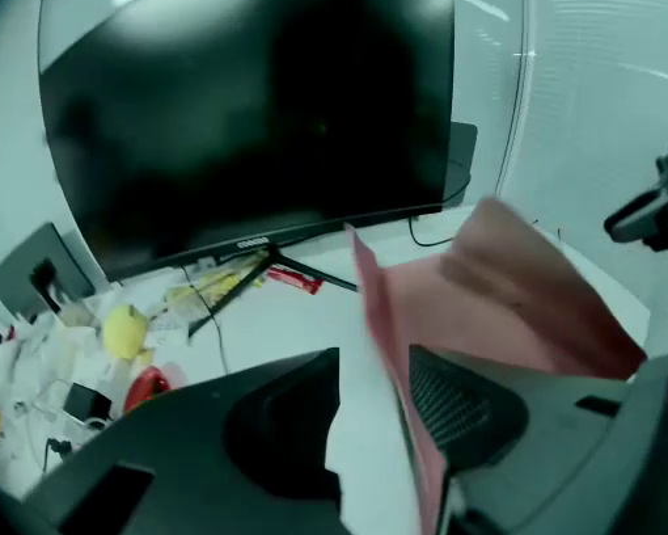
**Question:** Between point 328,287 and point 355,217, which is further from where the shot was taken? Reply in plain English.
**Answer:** Point 328,287 is the more distant one.

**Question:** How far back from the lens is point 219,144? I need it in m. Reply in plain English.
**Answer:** Roughly 0.240 m from the viewpoint.

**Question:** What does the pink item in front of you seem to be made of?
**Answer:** Fabric or cloth

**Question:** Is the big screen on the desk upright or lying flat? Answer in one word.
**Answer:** Upright

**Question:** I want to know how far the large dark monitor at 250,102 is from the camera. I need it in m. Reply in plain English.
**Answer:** Maybe 0.217 m.

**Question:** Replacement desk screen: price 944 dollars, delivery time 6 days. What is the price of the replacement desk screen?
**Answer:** 944 dollars

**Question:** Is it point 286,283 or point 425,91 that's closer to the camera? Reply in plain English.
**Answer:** The closer one is point 425,91.

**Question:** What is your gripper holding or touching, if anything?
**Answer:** A pink cloth-like sheet

